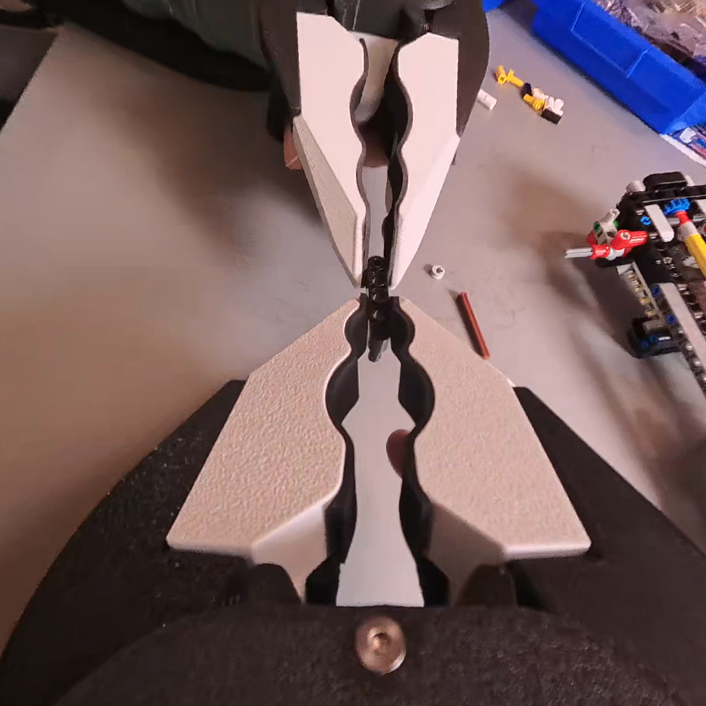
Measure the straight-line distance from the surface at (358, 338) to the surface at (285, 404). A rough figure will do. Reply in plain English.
The surface at (358, 338) and the surface at (285, 404) are 4 centimeters apart.

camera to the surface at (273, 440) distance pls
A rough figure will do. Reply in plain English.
Along the camera's viewing axis, the surface at (273, 440) is 8 centimeters out.

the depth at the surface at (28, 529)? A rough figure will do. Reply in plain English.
The surface at (28, 529) sits 15 centimeters from the camera.

